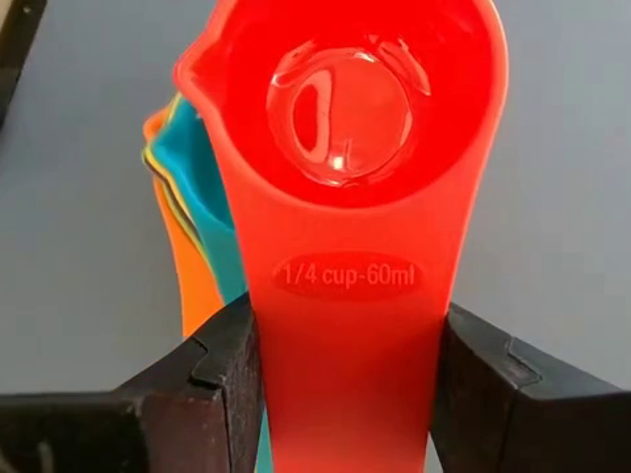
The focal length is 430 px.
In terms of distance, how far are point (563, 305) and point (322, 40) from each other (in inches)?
6.43

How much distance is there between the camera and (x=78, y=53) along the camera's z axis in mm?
222

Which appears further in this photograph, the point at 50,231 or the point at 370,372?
the point at 50,231

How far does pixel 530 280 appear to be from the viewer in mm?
188

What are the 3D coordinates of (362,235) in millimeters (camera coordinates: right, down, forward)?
(8, 0, 75)

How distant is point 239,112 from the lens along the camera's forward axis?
0.078m

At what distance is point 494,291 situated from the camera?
188mm

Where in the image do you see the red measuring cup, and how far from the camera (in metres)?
(350,120), 0.080 metres

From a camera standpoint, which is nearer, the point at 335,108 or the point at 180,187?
the point at 335,108

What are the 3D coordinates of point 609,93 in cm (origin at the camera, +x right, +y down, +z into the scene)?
(14.0, -6.8, 20.5)

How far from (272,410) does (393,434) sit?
0.026 meters

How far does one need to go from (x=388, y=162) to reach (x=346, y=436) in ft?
0.193

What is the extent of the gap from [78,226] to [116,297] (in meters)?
0.040

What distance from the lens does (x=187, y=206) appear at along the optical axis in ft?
0.414

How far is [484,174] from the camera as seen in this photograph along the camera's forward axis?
199 mm

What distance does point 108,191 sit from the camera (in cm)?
20.5

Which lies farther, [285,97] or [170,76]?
[170,76]

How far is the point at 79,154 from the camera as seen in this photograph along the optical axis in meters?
0.209
